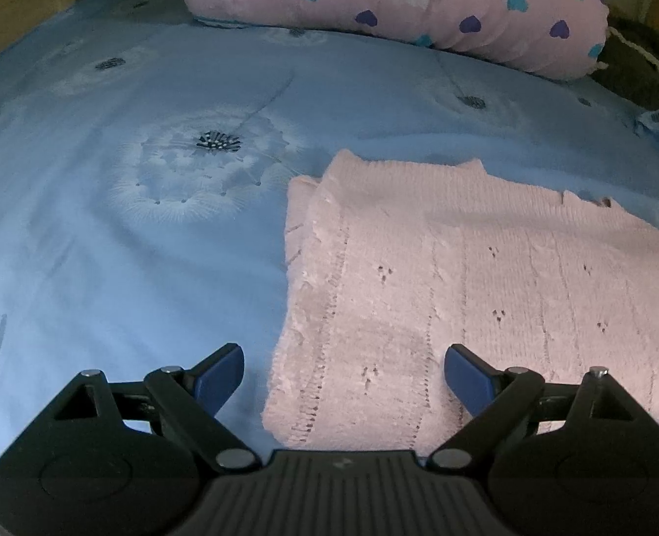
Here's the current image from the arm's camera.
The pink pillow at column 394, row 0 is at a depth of 50 cm.
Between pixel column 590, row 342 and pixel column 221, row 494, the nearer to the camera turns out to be pixel column 221, row 494.
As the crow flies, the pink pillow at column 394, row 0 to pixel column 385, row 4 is 2 cm.
